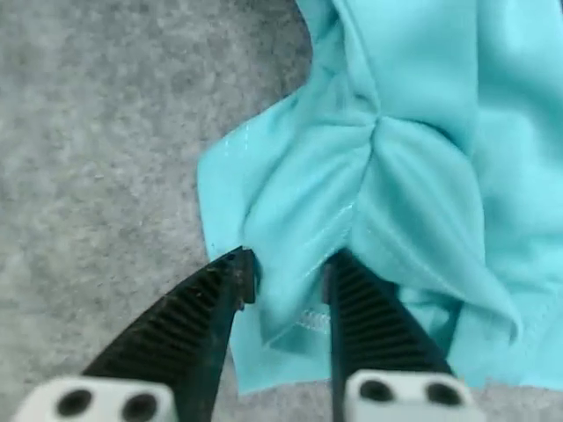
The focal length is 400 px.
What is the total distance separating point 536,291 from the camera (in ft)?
0.449

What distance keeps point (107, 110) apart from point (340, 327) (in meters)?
0.089

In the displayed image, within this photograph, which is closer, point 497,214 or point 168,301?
point 168,301

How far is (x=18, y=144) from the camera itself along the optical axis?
0.386ft

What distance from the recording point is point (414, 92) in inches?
4.39

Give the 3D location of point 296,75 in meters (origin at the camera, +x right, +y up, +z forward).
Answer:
(0.006, 0.039, 0.119)

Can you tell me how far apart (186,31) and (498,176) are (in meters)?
0.102

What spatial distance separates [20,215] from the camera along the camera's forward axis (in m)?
0.127

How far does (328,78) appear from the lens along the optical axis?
0.381ft

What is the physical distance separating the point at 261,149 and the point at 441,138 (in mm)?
53

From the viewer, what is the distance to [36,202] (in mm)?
126

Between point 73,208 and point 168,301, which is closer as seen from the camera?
point 168,301

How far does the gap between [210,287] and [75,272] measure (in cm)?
5.8

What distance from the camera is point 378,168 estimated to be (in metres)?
0.120

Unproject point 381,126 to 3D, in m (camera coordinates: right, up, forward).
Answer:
(0.030, 0.023, 0.116)

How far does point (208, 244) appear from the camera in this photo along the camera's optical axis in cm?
13.8

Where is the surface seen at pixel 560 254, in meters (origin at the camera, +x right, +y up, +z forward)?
(0.094, -0.016, 0.132)

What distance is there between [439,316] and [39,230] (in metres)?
0.136

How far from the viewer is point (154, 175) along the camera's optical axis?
0.128 meters

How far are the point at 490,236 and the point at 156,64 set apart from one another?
0.117 meters
